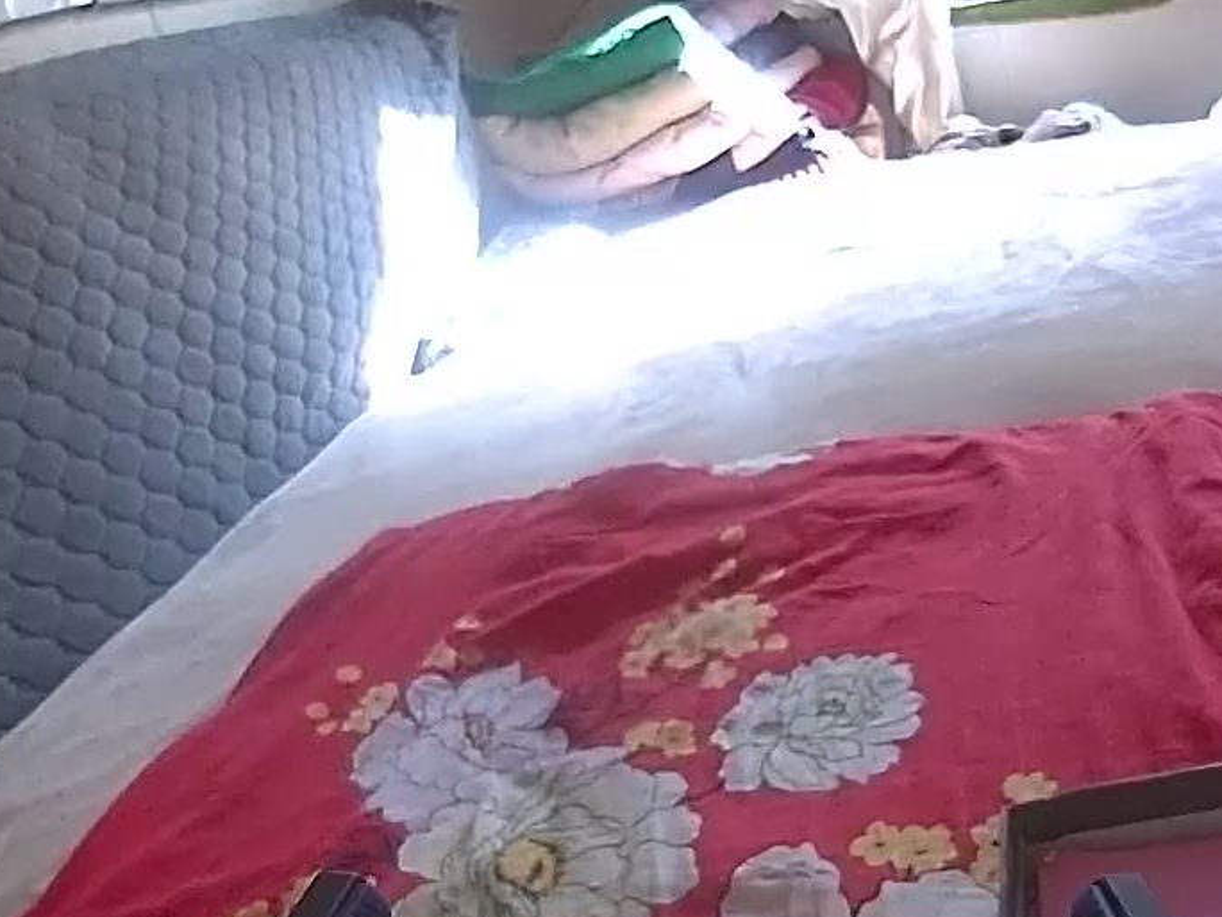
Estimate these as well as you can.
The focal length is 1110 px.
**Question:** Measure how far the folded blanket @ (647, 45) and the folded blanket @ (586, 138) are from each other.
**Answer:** 20.7 cm

